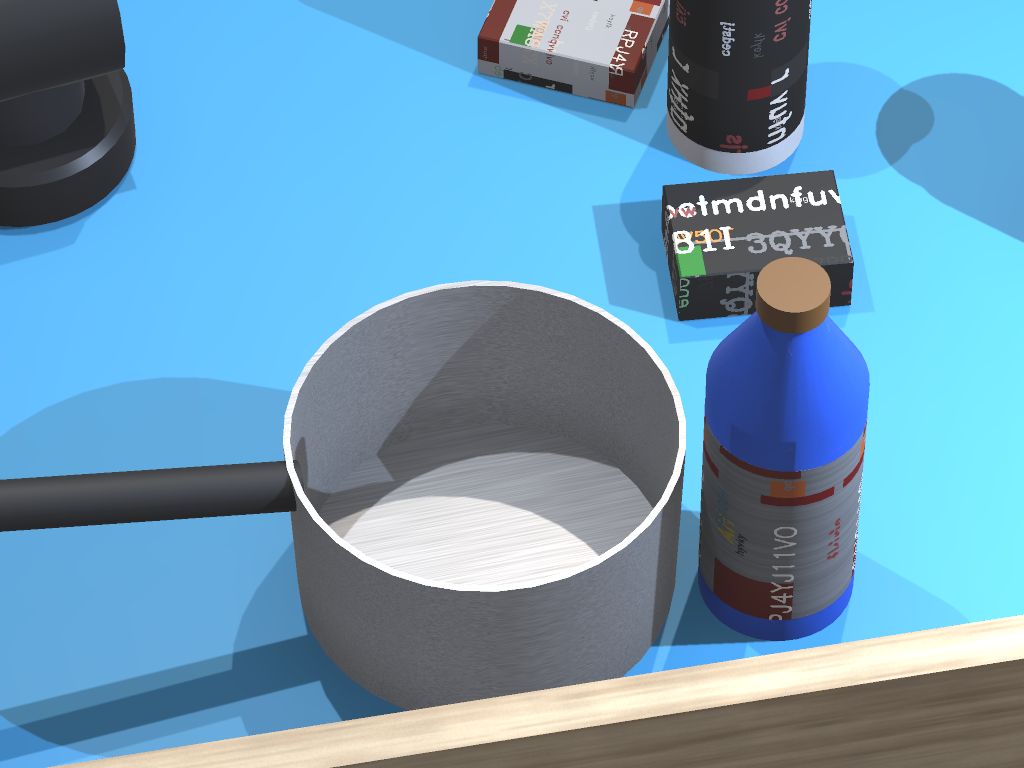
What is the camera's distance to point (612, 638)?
2016mm

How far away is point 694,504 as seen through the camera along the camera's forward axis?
210.6cm

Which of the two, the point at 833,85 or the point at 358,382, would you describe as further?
the point at 833,85

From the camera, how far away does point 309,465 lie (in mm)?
2067

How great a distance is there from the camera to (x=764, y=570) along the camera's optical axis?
6.631 ft

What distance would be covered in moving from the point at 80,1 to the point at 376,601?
1.103 ft

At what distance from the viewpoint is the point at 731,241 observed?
2165 millimetres

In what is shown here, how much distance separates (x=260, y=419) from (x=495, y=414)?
4.18 inches

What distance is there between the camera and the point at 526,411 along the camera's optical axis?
212.1 cm

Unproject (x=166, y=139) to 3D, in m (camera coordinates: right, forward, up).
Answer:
(-0.163, 2.250, 0.115)

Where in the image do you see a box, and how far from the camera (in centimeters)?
[749, 236], 216.7 centimeters

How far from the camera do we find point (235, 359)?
2.162 metres

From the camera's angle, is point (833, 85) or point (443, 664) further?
point (833, 85)

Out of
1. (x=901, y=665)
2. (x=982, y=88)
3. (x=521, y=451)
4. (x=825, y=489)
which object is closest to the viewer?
(x=901, y=665)

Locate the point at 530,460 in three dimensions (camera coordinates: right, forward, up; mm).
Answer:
(8, 2118, -34)

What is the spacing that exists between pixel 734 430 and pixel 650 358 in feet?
0.285

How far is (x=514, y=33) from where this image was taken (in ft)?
7.408

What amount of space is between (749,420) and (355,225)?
0.322 metres

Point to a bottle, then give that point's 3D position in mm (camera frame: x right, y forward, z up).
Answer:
(782, 461), at (111, 1964, -32)
